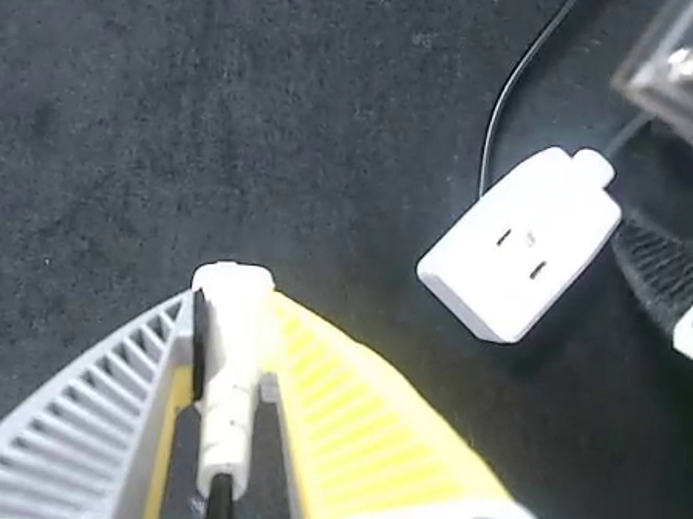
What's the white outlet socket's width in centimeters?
3
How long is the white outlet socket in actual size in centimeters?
6
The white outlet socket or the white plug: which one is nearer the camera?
white plug
